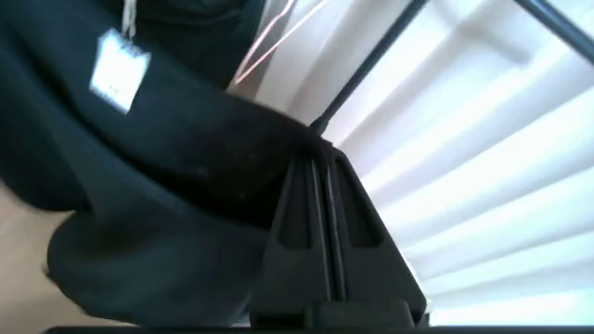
Input: Depth ordering question: the point at [463, 94] in front of the point at [373, 111] relative to the camera?
Options: No | Yes
Output: Yes
Input: Depth reading at the point at [395, 94]?
Options: 16.8 cm | 8.0 cm | 72.7 cm | 34.9 cm
Output: 72.7 cm
Input: What's the distance from my viewpoint to the point at [402, 208]?
Options: 100.7 cm | 156.0 cm
Output: 100.7 cm
Input: Which is farther away in this picture, the point at [264, 47] or the point at [434, 18]?
Options: the point at [264, 47] | the point at [434, 18]
Output: the point at [264, 47]
